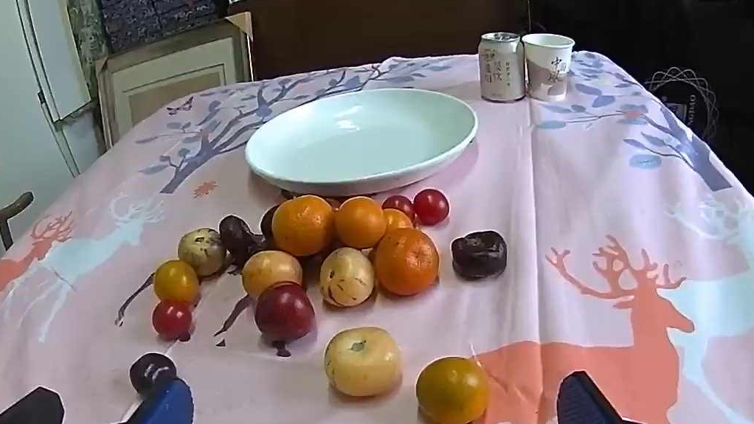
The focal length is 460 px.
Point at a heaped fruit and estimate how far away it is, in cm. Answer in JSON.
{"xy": [364, 364], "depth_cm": 24.2}
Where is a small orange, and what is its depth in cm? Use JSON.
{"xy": [404, 257], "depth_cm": 30.4}
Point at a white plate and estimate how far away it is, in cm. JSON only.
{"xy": [367, 141], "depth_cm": 52.4}
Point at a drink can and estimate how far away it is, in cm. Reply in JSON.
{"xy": [503, 58], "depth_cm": 55.4}
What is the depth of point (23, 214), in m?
1.175
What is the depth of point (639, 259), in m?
0.304
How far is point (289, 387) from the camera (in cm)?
26.8
